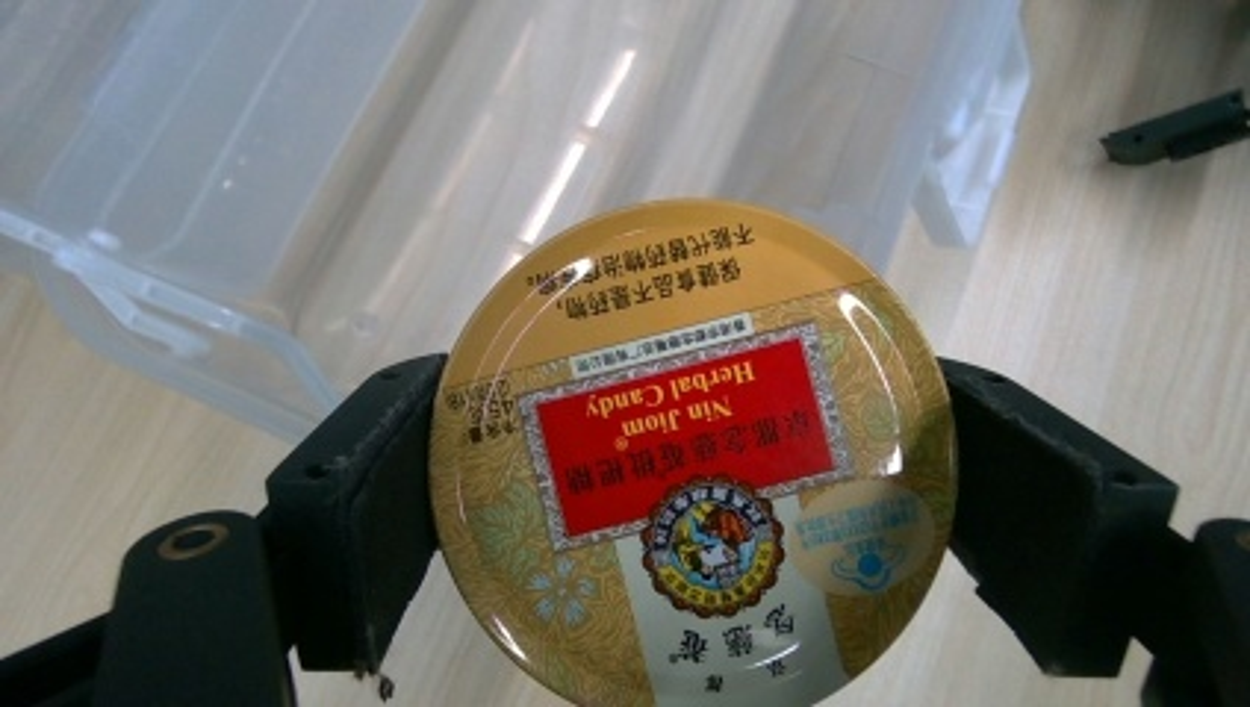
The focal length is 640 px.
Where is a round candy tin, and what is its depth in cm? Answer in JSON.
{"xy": [691, 478], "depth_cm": 8.0}
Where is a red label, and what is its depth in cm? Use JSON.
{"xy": [714, 419], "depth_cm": 8.0}
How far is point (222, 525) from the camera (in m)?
0.07
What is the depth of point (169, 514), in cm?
23.8
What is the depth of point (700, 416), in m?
0.08
